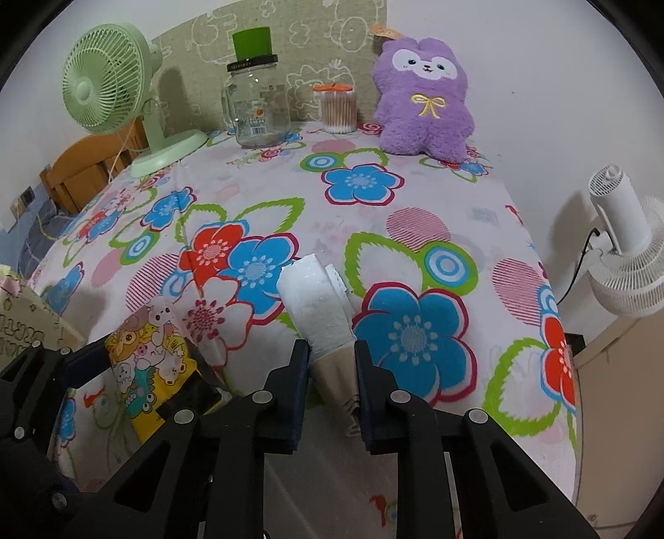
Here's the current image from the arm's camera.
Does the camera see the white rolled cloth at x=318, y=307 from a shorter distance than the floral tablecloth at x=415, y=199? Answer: Yep
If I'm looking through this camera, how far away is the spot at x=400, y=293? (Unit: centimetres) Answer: Maybe 15.6 centimetres.
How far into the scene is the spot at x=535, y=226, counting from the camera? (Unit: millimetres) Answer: The camera is 445 millimetres from the spot at x=535, y=226.
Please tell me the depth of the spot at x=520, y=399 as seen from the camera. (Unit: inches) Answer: Close to 4.1 inches.
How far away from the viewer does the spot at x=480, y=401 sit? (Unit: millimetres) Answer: The spot at x=480, y=401 sits about 109 millimetres away.
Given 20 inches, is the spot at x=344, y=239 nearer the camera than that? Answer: Yep
